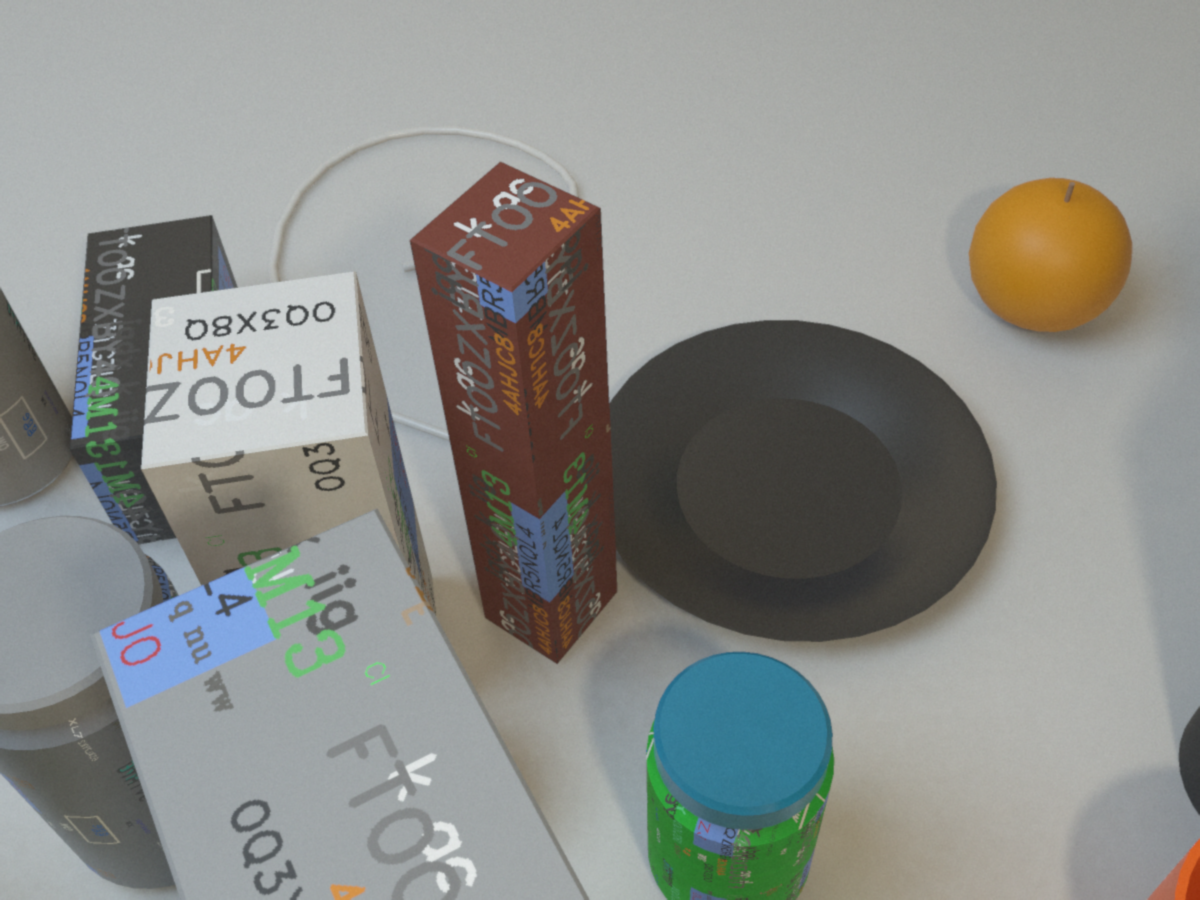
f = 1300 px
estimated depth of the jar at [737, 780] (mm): 397
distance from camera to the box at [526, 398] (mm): 409
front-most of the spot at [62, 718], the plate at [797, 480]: spot at [62, 718]
